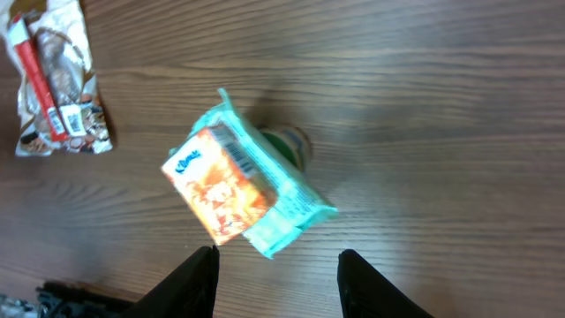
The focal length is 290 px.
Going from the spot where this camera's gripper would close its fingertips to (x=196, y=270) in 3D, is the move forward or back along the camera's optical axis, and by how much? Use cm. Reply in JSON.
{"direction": "back", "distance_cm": 2.0}

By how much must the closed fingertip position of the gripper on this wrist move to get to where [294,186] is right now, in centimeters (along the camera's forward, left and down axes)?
(11.9, -1.1, -1.3)

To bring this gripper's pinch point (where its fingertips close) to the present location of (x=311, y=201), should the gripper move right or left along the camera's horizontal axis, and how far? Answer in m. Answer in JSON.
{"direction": "right", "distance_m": 0.024}

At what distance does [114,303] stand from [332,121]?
476mm

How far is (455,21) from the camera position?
0.24 metres

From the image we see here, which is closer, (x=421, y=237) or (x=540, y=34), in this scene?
(x=540, y=34)

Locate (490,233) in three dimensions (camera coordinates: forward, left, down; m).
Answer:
(0.276, -0.205, 0.074)

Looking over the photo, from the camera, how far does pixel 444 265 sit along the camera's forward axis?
0.30 meters

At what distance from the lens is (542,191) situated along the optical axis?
0.25m

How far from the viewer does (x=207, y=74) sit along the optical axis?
326 millimetres

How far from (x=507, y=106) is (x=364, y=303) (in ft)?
0.86

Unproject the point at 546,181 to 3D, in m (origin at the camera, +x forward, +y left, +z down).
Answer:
(0.252, -0.236, 0.021)

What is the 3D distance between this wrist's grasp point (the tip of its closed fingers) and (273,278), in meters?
0.30

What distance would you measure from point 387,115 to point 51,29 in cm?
41.0

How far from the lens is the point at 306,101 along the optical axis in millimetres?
299

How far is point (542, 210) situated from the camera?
258mm

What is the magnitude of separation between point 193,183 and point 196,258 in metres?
0.13

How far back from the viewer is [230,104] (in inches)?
8.58

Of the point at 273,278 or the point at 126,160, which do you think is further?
the point at 126,160

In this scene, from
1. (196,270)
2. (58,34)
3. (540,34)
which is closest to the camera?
(196,270)

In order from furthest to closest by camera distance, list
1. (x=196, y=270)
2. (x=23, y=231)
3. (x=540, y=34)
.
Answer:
(x=23, y=231) → (x=540, y=34) → (x=196, y=270)

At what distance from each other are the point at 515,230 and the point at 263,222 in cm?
24.1

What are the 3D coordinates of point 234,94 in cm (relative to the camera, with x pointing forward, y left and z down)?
(32.2, 5.1, -7.1)

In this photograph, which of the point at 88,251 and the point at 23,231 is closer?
the point at 88,251

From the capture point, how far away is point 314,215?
217 millimetres

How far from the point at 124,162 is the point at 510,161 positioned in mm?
451

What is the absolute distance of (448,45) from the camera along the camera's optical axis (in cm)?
24.8
